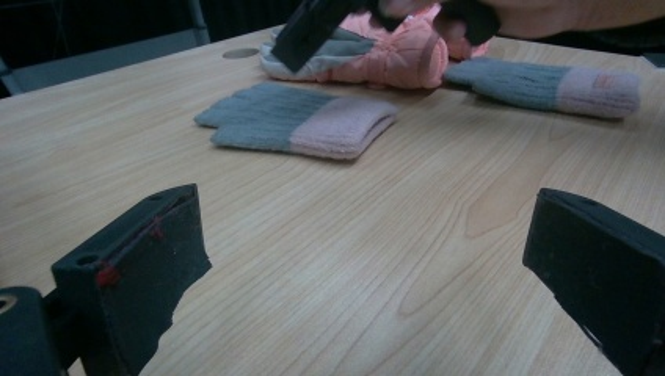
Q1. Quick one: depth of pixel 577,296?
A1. About 75 mm.

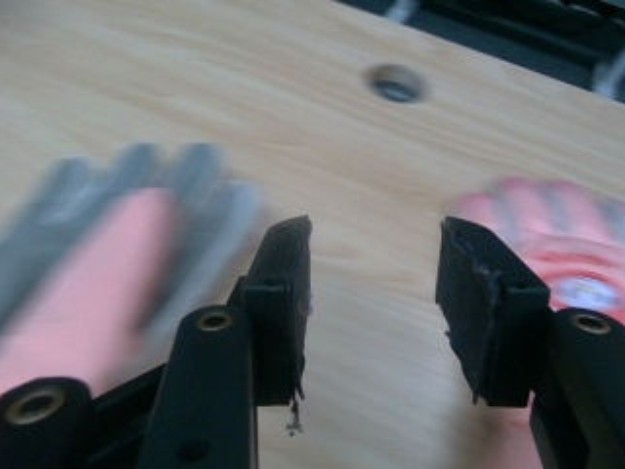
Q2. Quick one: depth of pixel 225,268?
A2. About 226 mm.

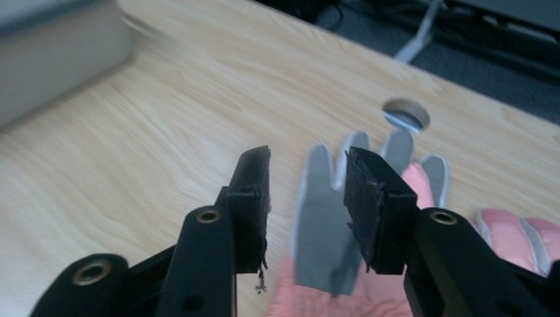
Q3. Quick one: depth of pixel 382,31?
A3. About 1531 mm.

